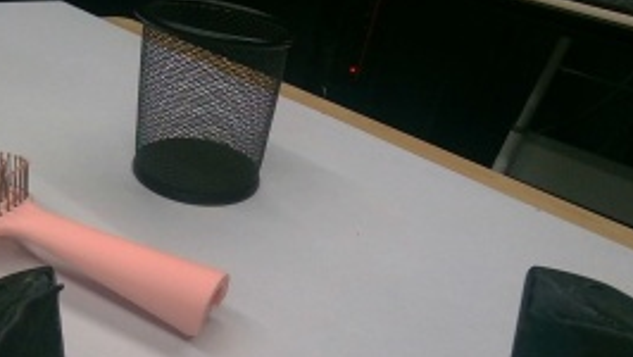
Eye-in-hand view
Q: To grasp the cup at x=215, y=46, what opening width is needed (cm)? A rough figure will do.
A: 8 cm
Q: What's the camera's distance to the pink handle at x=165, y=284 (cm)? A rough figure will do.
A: 21 cm
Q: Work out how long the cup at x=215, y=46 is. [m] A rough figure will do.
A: 0.13 m
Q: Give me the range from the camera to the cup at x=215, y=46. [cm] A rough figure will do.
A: 26 cm
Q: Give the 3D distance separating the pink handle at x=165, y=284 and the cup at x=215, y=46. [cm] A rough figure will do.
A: 13 cm
